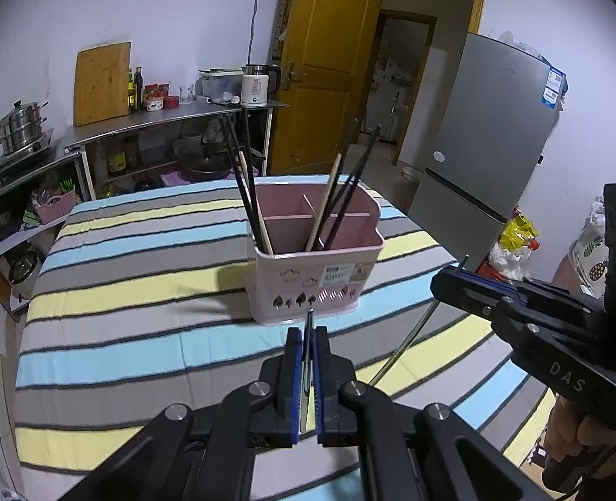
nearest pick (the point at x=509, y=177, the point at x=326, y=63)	the point at x=509, y=177
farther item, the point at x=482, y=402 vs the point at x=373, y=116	the point at x=373, y=116
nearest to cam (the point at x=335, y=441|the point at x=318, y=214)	the point at x=335, y=441
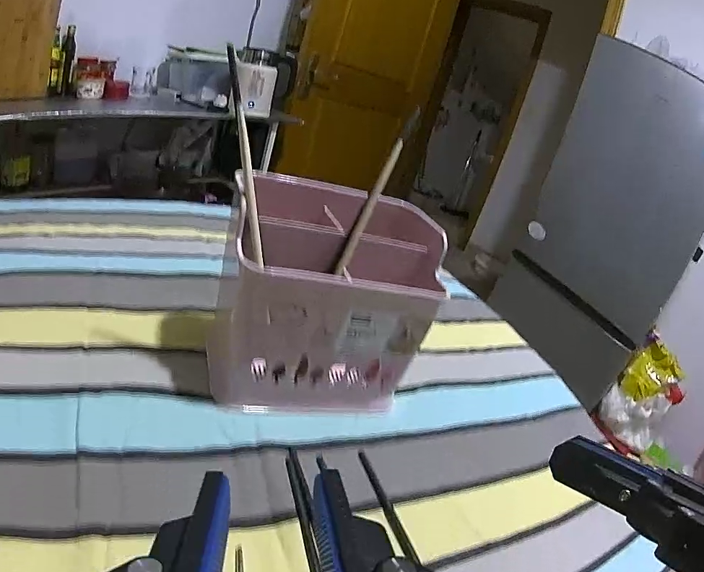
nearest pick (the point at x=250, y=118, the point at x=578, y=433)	the point at x=578, y=433
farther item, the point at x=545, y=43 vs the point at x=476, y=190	the point at x=476, y=190
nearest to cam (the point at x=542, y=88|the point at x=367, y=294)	the point at x=367, y=294
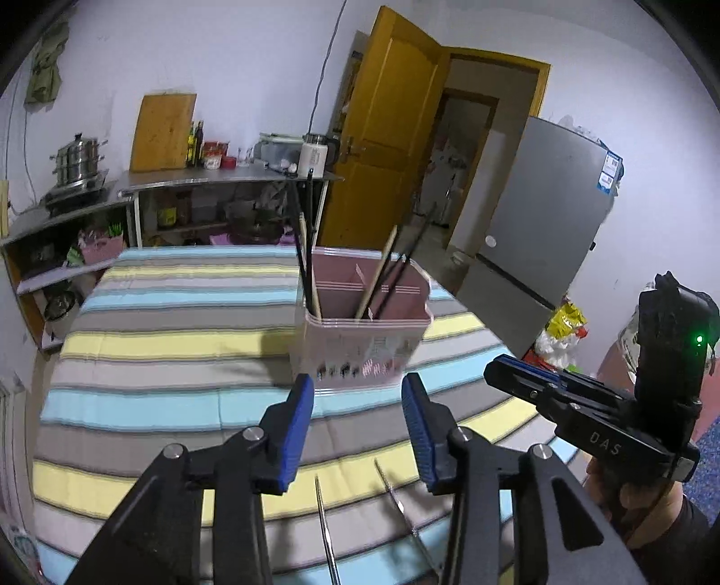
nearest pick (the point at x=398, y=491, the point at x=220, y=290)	the point at x=398, y=491
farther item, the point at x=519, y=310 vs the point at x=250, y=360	the point at x=519, y=310
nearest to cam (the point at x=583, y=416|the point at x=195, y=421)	the point at x=583, y=416
